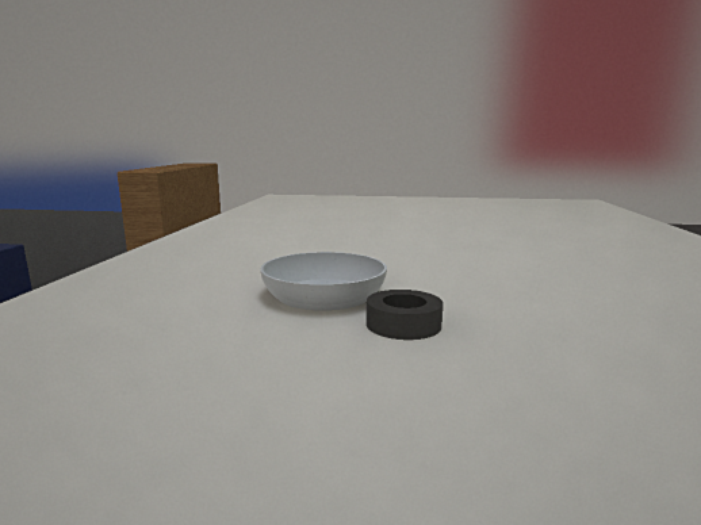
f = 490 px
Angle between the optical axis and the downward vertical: 76 degrees
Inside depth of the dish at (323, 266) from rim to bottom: 24 millimeters
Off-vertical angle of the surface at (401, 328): 0 degrees
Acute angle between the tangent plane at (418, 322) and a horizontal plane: 90 degrees
